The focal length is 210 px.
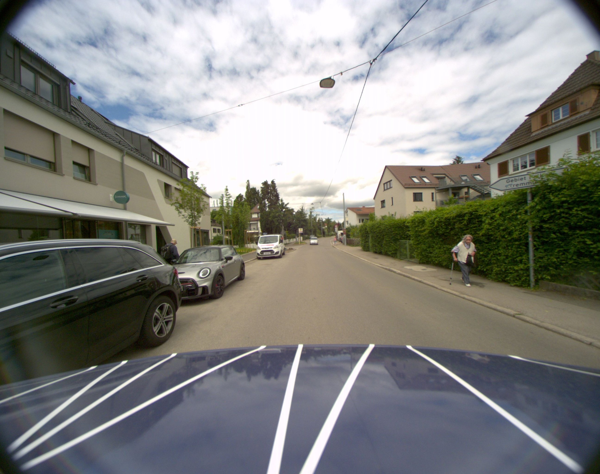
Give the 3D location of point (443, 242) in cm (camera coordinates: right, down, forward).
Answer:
(595, 15, 878)

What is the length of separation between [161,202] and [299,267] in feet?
40.8

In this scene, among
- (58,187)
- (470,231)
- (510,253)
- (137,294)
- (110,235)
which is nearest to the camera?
(137,294)

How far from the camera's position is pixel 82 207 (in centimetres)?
951

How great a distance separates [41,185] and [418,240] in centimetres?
1628

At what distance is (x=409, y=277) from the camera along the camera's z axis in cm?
815

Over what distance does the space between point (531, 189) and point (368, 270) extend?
6.66 m

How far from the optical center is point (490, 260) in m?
6.39

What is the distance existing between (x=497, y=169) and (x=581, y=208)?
18856mm

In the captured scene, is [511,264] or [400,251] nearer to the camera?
[511,264]

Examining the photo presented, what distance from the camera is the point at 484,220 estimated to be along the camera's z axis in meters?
6.46

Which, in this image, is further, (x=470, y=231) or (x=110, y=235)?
(x=110, y=235)

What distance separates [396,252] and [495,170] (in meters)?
14.0

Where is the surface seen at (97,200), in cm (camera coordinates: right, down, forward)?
(-1027, -197, 1061)

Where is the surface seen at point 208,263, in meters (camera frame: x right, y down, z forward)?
(-3.29, 0.85, 7.46)

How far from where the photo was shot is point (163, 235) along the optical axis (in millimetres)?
17114

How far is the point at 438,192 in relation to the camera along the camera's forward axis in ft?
103

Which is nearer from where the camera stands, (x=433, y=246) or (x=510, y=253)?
(x=510, y=253)

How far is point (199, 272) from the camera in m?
5.59

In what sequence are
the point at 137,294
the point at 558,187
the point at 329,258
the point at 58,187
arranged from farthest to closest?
1. the point at 329,258
2. the point at 58,187
3. the point at 558,187
4. the point at 137,294

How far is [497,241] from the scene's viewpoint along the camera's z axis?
6212 millimetres

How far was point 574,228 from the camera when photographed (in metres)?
4.55

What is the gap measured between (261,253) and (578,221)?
1484 cm
